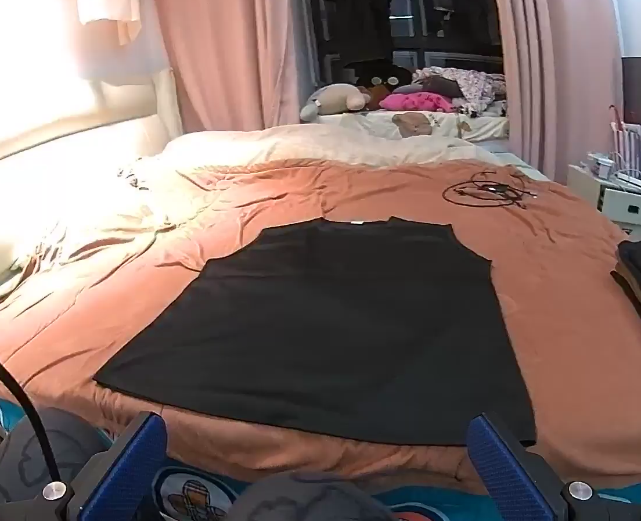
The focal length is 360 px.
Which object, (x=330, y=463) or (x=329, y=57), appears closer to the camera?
(x=330, y=463)

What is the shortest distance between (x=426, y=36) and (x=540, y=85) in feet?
3.48

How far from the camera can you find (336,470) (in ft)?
0.92

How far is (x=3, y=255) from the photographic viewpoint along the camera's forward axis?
2.080 feet

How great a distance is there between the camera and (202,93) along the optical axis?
167.0 centimetres

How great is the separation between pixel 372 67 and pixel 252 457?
2417 mm

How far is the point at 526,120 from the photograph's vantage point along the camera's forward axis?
1627mm

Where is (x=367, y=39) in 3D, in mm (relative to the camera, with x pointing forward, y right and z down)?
(2079, 298, -1453)

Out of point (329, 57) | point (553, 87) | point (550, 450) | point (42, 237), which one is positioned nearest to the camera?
point (550, 450)

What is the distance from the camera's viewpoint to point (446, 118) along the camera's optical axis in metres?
1.62

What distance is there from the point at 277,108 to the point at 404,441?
167.3 cm

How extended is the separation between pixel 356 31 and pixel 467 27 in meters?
0.72

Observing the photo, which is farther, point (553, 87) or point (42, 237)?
point (553, 87)

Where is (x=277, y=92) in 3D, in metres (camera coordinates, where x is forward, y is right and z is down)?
(1.638, -0.202, -0.812)

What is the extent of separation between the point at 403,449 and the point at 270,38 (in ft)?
5.90

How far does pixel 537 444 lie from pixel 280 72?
1770 mm

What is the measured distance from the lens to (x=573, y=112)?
59.55 inches

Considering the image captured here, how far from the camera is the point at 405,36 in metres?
2.30

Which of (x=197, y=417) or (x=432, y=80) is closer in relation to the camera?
(x=197, y=417)

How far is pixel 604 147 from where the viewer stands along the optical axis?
4.827ft

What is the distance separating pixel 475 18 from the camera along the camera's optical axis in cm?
187.9

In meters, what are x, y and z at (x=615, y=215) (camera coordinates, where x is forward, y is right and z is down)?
(1.290, 1.348, -0.267)

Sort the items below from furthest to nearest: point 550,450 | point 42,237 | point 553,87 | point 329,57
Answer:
point 329,57, point 553,87, point 42,237, point 550,450
